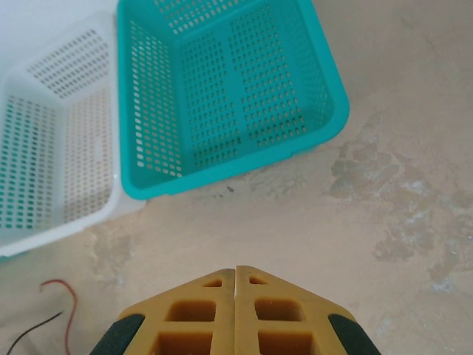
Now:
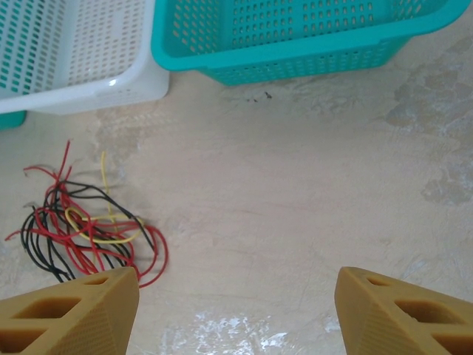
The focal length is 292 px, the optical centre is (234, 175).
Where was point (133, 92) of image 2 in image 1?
[116, 213]
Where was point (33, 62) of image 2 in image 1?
[33, 197]
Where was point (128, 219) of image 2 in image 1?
hidden
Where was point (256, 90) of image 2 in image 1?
[219, 186]
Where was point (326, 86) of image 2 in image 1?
[275, 173]
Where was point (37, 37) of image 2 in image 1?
[34, 175]
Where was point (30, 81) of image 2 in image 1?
[32, 214]
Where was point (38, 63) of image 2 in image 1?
[36, 197]
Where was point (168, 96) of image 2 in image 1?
[148, 203]
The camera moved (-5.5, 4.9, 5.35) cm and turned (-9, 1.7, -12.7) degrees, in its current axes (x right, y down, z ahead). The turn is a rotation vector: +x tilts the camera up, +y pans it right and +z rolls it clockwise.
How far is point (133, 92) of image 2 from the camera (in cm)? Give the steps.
Match in image 1: (116, 213)
Lens distortion: small
Without the rotation = (116, 213) rotated by (9, -1.7, 12.7) degrees = (106, 139)
Disparity in y = 139 − 92 = 47 px
Pixels from centre = 139 − 175 = -36 px
Depth = (focal length × move down − pixels from centre × move ahead) / disparity = (292 × 4.9 − (-36) × 5.35) / 47 = (1430.8 − (-192.6)) / 47 = 1623.4 / 47 = 34.5 cm
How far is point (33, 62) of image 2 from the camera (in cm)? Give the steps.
Match in image 1: (33, 197)
Lens distortion: small
Without the rotation = (33, 197) rotated by (9, -1.7, 12.7) degrees = (23, 104)
Disparity in y = 104 − 62 = 42 px
Pixels from centre = 104 − 175 = -71 px
Depth = (focal length × move down − pixels from centre × move ahead) / disparity = (292 × 4.9 − (-71) × 5.35) / 42 = (1430.8 − (-379.85)) / 42 = 1810.65 / 42 = 43.1 cm
